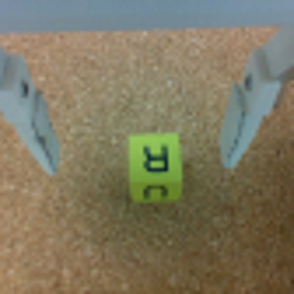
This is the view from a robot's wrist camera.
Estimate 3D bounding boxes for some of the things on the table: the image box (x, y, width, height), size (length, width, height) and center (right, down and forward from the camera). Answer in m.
yellow letter cube: [130, 133, 52, 70]; [0.038, 0.033, 0.043]; [0.005, 0.018, 0.254] m

